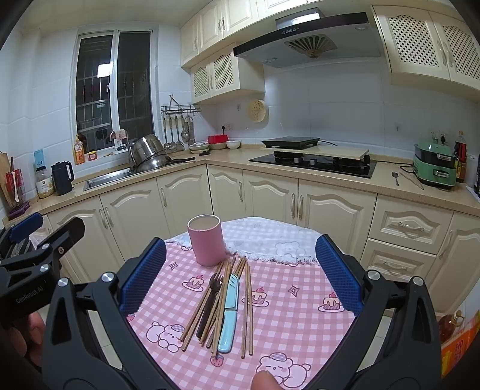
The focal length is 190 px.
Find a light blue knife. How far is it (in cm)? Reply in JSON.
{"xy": [229, 309], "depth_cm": 29.5}
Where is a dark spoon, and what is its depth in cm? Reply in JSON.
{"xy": [210, 297], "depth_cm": 33.0}
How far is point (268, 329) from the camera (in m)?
0.250
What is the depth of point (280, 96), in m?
1.448
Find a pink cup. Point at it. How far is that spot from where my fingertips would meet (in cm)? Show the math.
Where the fingertips would meet: pixel (243, 235), depth ≈ 12.9 cm
Pink cup: pixel (207, 241), depth ≈ 41.2 cm
Forward = object depth − fingertip depth = 41.2 − 12.9 = 28.3 cm
Right of the fingertips ≈ -8.1 cm
Down from the fingertips ≈ 9.5 cm
Straight-line distance = √(forward² + right² + down²) = √(28.3² + (-8.1)² + 9.5²) = 30.9 cm
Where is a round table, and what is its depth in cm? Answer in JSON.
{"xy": [300, 315], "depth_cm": 27.0}
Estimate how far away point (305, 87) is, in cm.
126.0
